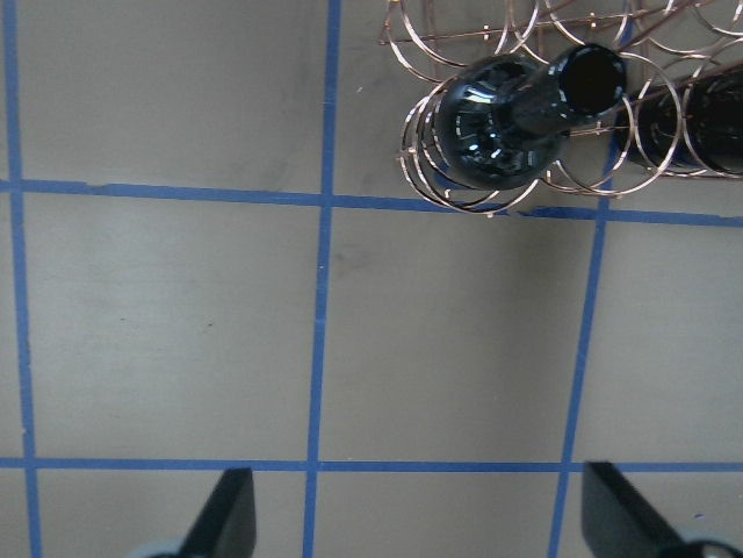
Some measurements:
- how much do we shift the wrist sideways to center the fingers on the bottle at pixel (506, 115)
Report lengths in metres. Round it.
= right 0.05
- How far away along the pointing direction is the bottle at pixel (506, 115) from the gripper fingertips? Report lengths in metres. Round it. Number only.
= 0.10
- To have my jaws aim straight at the bottle at pixel (506, 115), which way in my camera view: up or down?
= up
